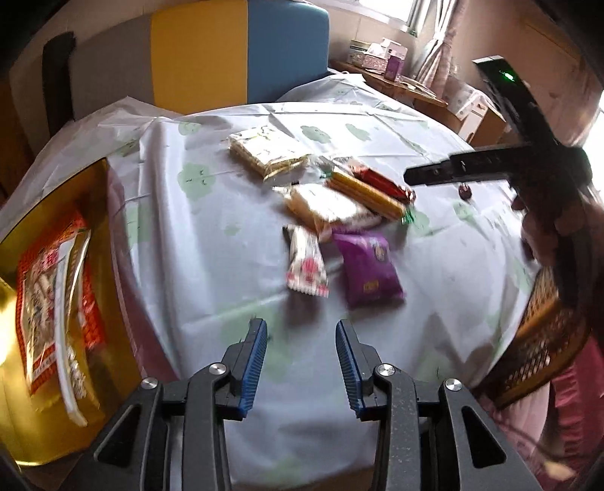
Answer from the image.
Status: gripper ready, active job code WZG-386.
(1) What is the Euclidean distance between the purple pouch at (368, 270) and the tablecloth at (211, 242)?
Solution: ~0.13 m.
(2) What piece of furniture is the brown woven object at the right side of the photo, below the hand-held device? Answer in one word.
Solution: Chair
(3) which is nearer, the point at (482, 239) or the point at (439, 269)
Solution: The point at (439, 269).
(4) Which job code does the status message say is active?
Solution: The active job code is WZG-386.
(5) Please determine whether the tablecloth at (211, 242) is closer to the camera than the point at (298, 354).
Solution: No.
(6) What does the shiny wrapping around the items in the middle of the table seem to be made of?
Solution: It seems to be made of plastic.
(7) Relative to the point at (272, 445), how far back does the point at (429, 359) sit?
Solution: ~0.04 m.
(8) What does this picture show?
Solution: A black gripper with blue-lined fingers faces a covered table holding several wrapped snacks, with a gold tray on the left and another black device held by a hand on the right.
